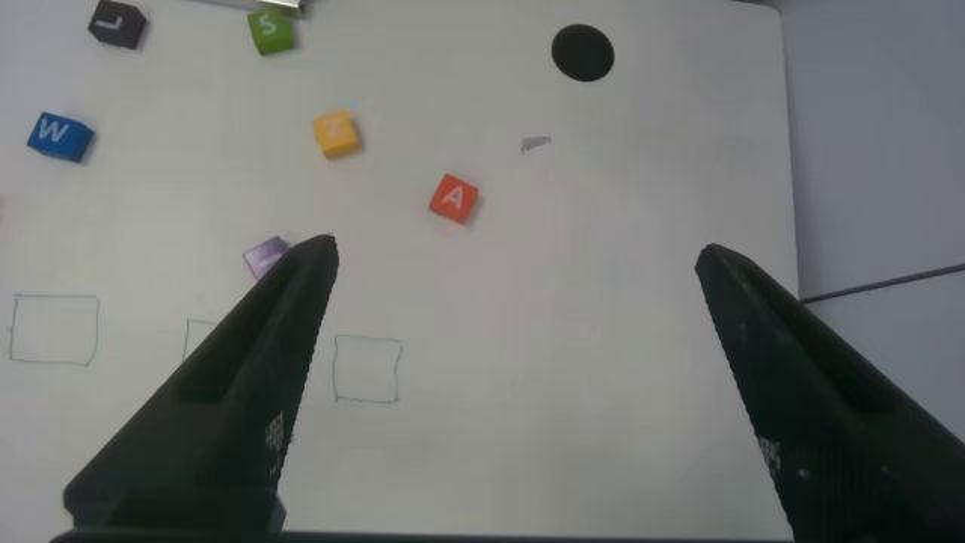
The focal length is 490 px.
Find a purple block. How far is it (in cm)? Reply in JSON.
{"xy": [263, 254], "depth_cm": 37.1}
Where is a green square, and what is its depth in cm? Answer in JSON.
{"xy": [269, 27], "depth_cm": 40.1}
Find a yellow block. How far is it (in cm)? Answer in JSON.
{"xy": [336, 134], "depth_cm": 39.1}
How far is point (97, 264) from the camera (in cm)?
36.8
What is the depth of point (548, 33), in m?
0.449
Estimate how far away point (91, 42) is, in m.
0.401
